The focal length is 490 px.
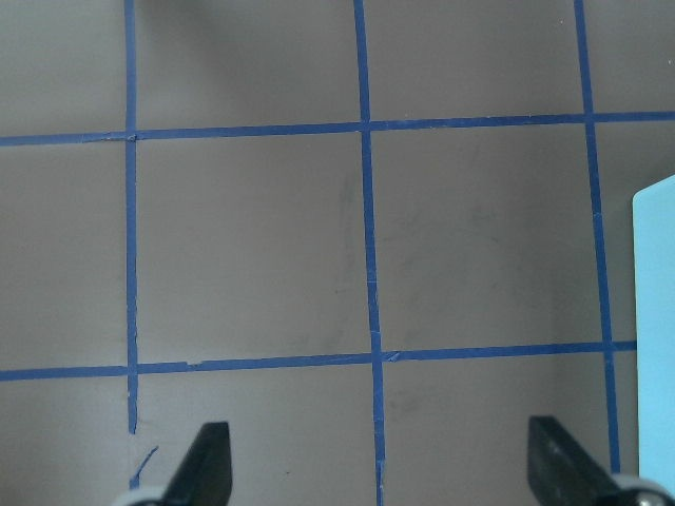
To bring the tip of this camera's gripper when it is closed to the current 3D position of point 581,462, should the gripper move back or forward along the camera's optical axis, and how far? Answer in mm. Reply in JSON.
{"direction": "back", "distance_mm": 43}

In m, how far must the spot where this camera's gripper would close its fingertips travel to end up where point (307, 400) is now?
0.35

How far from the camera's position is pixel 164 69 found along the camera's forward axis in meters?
0.51

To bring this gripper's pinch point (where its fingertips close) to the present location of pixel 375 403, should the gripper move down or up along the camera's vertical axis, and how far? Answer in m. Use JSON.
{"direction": "down", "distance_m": 0.096}

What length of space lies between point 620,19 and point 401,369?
1.459 feet

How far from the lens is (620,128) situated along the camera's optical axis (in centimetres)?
51.8

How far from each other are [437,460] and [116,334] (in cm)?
34.9

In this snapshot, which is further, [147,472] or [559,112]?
[559,112]

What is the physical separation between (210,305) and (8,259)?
212mm

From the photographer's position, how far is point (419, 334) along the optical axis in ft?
1.64

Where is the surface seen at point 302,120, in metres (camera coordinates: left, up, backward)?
(0.044, 0.136, -0.512)

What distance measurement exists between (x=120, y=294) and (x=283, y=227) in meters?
0.18

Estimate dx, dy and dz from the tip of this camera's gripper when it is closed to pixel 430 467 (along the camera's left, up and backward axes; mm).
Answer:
(-77, -160, -333)

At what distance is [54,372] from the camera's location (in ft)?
1.61

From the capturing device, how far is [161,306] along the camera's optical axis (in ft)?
1.63

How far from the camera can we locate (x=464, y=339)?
1.645 feet

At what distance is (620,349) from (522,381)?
0.355ft

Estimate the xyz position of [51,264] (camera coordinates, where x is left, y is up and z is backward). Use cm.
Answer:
(30.0, -1.5, -49.8)

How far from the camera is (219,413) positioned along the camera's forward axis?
49.2cm

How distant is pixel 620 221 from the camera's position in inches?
20.15

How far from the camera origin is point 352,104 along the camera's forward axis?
514 millimetres

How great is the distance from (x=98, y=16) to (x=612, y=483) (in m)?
0.60

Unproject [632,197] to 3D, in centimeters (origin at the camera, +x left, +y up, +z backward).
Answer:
(-30.5, 5.5, -51.4)
